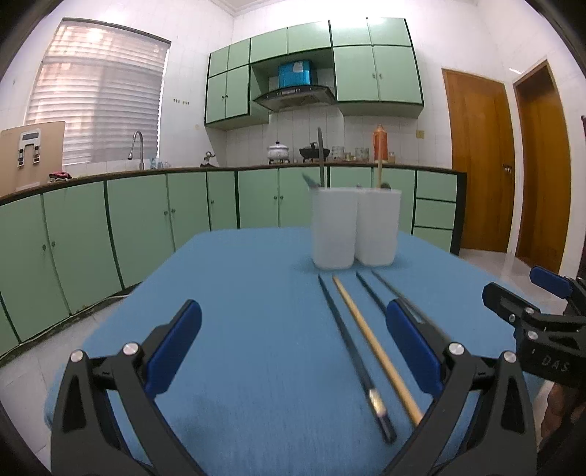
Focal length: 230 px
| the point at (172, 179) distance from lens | 143cm. |
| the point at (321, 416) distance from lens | 11cm. |
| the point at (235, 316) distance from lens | 22cm. |
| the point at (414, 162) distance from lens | 201cm. |
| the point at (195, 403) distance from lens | 11cm. |
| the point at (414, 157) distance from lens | 200cm. |
